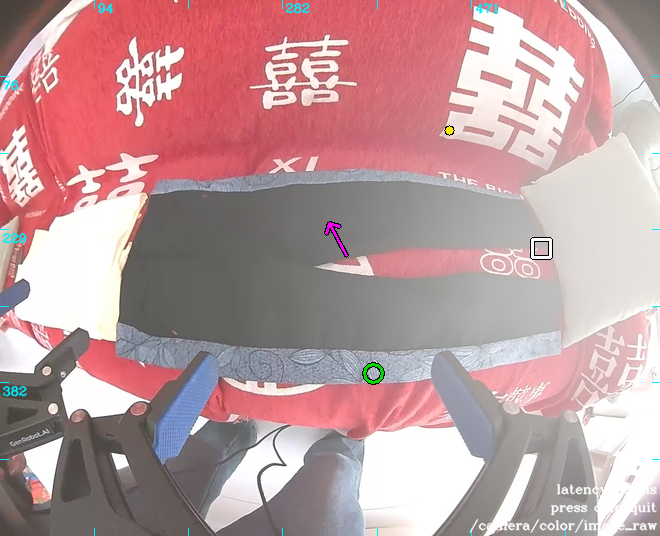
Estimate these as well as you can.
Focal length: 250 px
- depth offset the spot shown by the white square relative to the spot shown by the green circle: 7.0 centimeters
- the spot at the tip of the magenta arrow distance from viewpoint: 40.4 centimeters
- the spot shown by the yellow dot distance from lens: 39.2 centimeters
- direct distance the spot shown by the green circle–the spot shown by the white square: 45.3 centimeters
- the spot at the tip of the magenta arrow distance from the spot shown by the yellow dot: 31.5 centimeters
